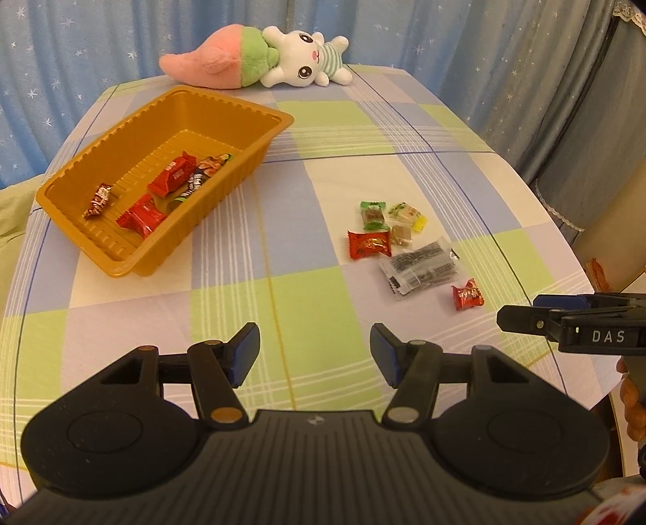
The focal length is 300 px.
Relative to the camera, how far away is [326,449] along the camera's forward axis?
5.0cm

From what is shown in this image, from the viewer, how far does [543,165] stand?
106.3cm

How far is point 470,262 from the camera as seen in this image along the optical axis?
320mm

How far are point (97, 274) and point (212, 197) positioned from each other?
0.153 meters

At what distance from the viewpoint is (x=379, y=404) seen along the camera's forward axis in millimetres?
223

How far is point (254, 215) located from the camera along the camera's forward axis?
1.077 ft

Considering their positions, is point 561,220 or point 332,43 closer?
point 332,43

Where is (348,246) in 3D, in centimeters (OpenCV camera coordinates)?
(3.4, -1.1, 31.6)

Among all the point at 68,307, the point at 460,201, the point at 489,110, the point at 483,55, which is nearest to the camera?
the point at 68,307

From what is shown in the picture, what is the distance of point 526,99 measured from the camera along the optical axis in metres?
0.908

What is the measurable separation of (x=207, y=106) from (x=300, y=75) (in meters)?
0.221

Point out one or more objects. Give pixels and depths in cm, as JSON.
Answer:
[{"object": "red packet", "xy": [368, 244], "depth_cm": 30.1}, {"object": "orange tray", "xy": [250, 112], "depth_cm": 34.8}, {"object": "small red candy", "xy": [467, 294], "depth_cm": 27.4}, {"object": "green candy", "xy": [372, 214], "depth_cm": 32.9}]

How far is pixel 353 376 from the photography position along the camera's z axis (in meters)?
0.236

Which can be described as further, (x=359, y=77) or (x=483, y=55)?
(x=483, y=55)

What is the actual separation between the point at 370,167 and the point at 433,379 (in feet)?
1.186

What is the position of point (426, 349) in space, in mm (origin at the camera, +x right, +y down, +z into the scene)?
(38, 31, 94)

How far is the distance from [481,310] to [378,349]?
0.222 m

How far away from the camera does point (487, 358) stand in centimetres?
8.0
